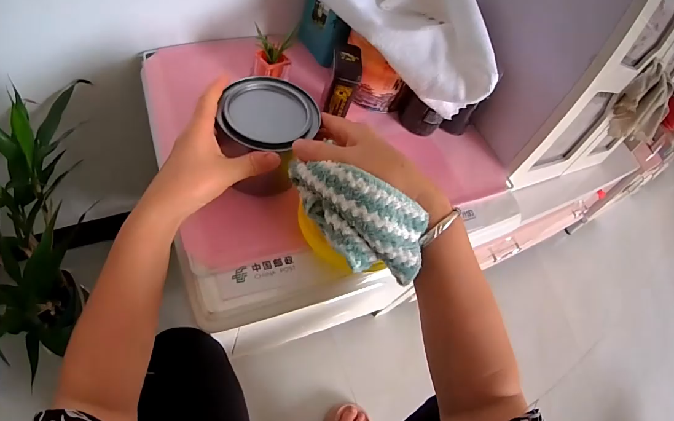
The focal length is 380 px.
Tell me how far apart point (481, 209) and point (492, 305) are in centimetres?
20.8

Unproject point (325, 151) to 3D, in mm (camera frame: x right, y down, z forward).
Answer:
(-9, -46, 293)

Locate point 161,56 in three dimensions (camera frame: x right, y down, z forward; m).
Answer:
(-0.231, -0.217, 0.449)

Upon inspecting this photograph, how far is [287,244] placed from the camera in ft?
1.162

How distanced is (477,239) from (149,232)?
1.227 feet

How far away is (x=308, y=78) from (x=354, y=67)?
13.7cm

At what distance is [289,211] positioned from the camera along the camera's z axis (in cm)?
36.8

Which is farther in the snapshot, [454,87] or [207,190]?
[454,87]

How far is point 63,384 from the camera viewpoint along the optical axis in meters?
0.222

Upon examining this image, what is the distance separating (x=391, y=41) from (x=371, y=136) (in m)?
0.158

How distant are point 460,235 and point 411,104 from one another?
0.253 m

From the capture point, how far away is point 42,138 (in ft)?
1.209

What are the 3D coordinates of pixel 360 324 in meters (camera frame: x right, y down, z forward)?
(0.059, 0.260, 0.843)

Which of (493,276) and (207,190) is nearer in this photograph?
(207,190)

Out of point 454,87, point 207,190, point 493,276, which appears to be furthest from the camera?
point 493,276

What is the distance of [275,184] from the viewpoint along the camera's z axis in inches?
14.58

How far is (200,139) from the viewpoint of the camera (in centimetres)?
29.0

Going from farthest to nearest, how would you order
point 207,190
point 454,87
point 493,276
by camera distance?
point 493,276
point 454,87
point 207,190

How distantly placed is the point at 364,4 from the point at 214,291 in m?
0.354

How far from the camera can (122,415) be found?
23.7 cm

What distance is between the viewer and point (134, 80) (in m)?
0.448

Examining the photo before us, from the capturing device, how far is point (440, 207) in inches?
10.99
